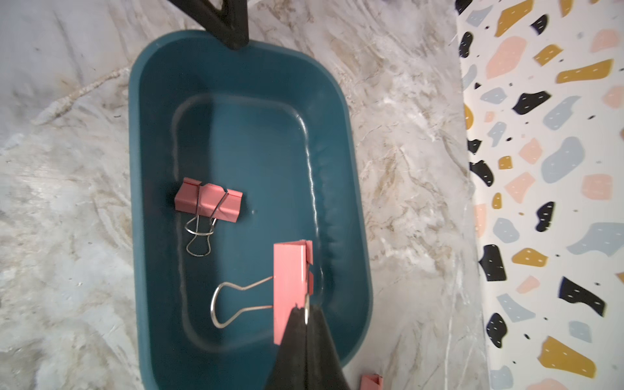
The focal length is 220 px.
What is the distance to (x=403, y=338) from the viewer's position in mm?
278

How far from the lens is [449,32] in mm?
423

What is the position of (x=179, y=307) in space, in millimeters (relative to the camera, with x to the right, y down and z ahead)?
(-105, 87, 180)

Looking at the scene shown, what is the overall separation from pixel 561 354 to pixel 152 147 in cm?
54.0

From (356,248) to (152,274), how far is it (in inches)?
6.06

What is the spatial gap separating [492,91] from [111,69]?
55.4 cm

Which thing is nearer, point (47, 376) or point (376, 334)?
point (47, 376)

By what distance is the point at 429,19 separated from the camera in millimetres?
400

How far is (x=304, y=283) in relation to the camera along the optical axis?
0.106 meters

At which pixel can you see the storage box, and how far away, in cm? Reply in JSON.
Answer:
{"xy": [152, 152], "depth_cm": 15.5}

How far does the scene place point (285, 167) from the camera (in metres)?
0.237

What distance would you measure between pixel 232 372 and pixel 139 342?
0.082 metres

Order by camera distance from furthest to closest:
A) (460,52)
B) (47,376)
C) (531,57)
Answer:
(460,52) > (531,57) > (47,376)

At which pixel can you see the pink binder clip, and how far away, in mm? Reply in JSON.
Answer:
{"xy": [290, 286], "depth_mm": 110}

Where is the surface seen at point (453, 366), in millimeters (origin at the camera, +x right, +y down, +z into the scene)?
(207, 228, 309)

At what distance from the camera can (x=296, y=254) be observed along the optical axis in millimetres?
110

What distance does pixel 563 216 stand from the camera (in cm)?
31.0

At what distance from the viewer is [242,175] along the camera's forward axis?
0.217 meters

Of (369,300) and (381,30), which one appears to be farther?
(381,30)
